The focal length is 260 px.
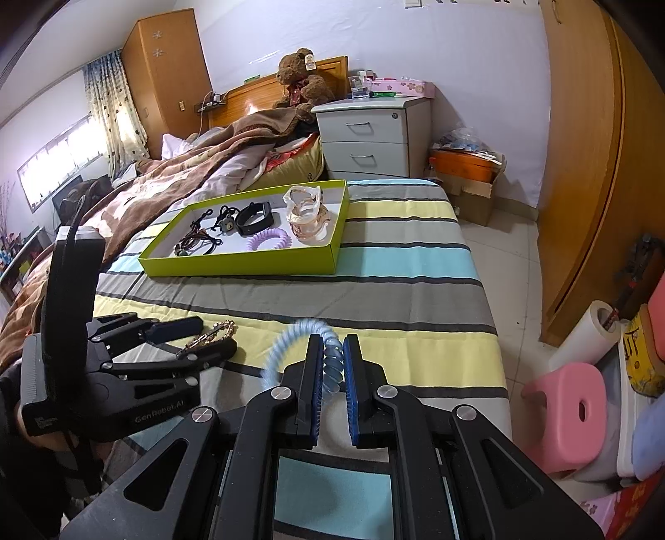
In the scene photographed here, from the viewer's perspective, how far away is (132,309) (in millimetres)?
257

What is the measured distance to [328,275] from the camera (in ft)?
0.798

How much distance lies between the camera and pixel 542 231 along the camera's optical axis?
858mm

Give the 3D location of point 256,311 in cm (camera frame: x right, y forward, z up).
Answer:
(-6.7, 22.3, -3.0)

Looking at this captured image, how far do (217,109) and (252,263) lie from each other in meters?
2.218

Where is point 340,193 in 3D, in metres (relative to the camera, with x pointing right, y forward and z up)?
(0.013, 0.335, 0.116)

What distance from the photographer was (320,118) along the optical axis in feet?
3.002

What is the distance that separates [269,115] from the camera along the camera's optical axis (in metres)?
1.042

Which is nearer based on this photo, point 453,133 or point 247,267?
point 247,267

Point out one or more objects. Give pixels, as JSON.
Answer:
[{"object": "pale blue coil hair tie", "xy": [328, 357]}]

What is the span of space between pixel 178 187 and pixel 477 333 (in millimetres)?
1088

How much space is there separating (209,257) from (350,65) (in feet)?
4.711

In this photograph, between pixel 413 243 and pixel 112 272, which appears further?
pixel 112 272

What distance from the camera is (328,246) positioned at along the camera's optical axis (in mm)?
222

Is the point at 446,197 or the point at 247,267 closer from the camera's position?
the point at 247,267

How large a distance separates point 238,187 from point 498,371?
0.899 meters

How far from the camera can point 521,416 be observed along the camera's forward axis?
47.1 cm

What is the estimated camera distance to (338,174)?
1.079 metres
